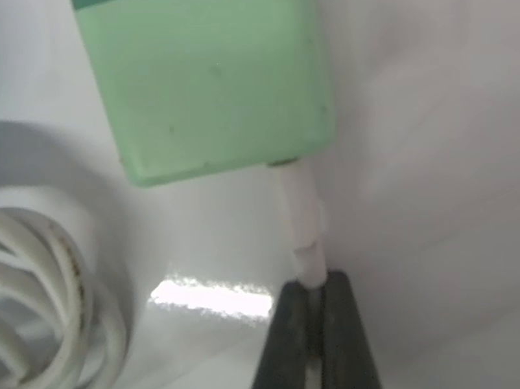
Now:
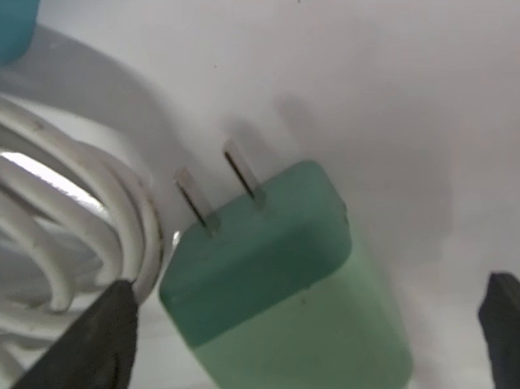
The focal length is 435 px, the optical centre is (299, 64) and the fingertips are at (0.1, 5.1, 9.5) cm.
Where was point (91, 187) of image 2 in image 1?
out of view
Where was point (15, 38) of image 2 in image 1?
out of view
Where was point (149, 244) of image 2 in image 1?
[68, 282]
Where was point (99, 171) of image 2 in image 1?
[5, 223]
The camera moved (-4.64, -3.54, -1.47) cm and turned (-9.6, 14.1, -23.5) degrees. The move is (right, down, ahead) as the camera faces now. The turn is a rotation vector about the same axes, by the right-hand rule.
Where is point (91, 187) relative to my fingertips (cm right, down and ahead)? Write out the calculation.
Match in image 1: out of view, so can't triangulate
Depth ≈ 9.7 cm
Right of the camera ≈ -4.7 cm
Down from the camera ≈ 2.6 cm
Offset = (right, down, depth) - fingertips = (-4.7, 2.6, 9.7) - (0.1, 5.1, 9.5) = (-4.8, -2.5, 0.2) cm
Between the fingers? no
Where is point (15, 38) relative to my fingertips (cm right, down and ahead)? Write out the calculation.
Match in image 1: out of view, so can't triangulate
Depth ≈ 9.7 cm
Right of the camera = (x - centre x) × depth / focal length = (15 - 299) × 9.7 / 435 = -6.3 cm
Down from the camera = (y - centre y) × depth / focal length = (38 - 64) × 9.7 / 435 = -0.6 cm
Offset = (right, down, depth) - fingertips = (-6.3, -0.6, 9.7) - (0.1, 5.1, 9.5) = (-6.4, -5.7, 0.2) cm
Between the fingers? no
